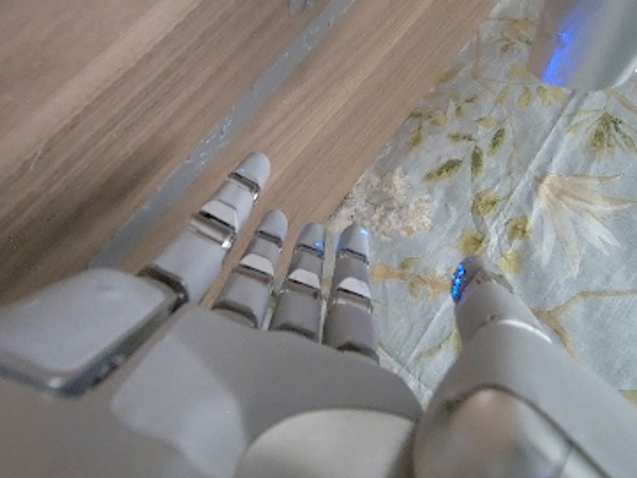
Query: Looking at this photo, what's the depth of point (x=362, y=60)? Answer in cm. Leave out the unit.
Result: 34.6
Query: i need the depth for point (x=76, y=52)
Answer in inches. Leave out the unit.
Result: 6.0
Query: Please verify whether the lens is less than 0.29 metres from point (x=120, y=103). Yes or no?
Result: Yes.
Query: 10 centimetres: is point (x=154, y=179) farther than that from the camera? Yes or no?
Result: Yes.
